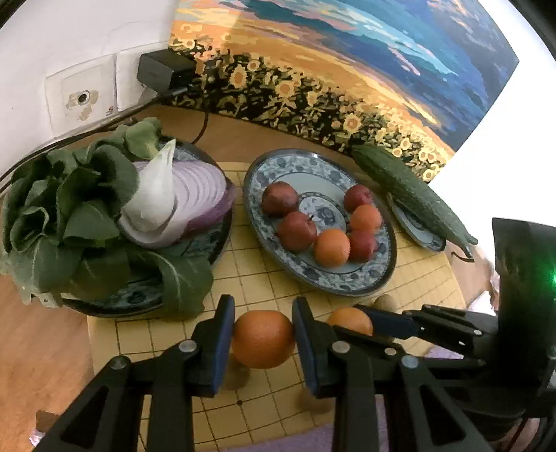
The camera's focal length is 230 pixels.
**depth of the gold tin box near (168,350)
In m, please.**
not in frame

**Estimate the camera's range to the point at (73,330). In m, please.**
0.100

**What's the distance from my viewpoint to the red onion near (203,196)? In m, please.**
0.136

